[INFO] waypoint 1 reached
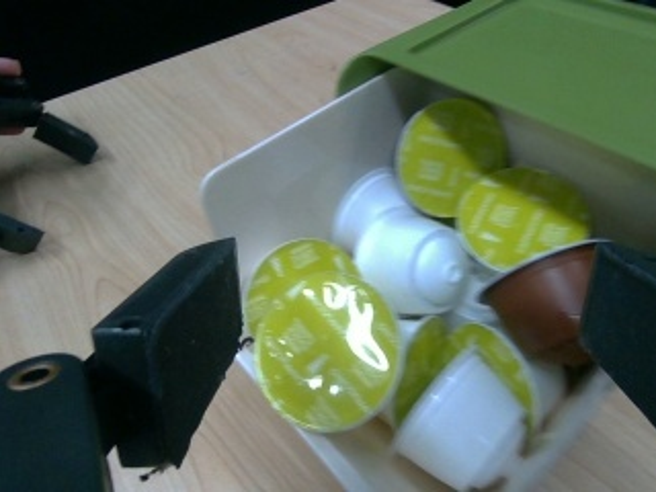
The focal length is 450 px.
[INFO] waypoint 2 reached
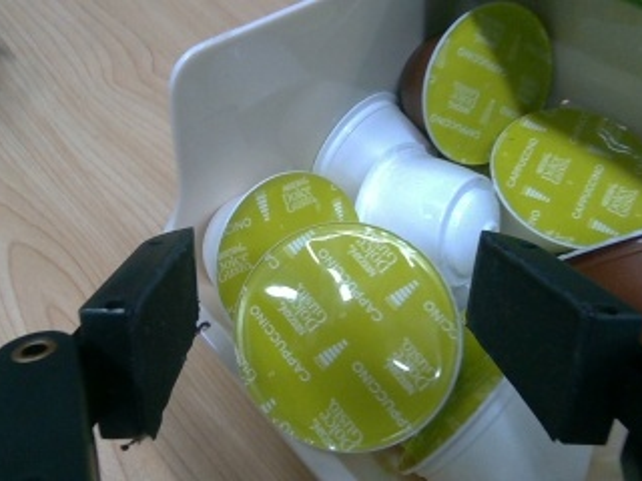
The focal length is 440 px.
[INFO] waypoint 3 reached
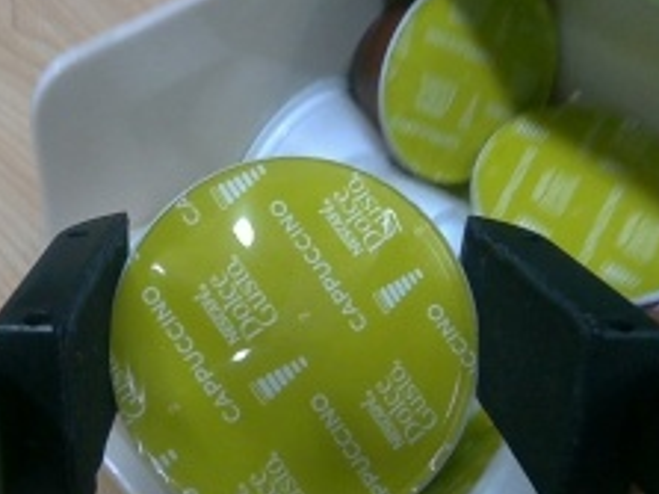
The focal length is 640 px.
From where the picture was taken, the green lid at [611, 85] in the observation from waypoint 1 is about 15.7 centimetres away.
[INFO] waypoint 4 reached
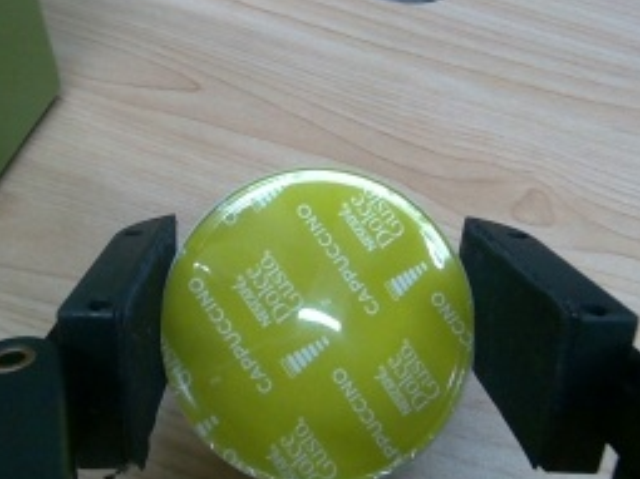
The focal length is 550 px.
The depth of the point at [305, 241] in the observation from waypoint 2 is 11.0 centimetres.
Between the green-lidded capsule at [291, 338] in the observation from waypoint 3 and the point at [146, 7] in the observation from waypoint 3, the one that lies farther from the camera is the point at [146, 7] in the observation from waypoint 3.
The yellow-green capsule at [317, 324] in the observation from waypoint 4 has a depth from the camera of 7.6 centimetres.
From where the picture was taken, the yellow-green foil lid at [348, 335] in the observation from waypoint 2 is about 10.2 centimetres away.
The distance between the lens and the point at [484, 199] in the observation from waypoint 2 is 13.8 centimetres.
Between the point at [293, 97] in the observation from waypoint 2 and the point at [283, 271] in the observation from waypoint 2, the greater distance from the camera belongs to the point at [293, 97] in the observation from waypoint 2.
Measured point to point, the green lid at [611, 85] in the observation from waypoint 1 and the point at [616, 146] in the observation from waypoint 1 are 4.7 centimetres apart.
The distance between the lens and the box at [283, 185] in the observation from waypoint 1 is 18.7 centimetres.
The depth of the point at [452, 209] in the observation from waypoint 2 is 13.3 centimetres.
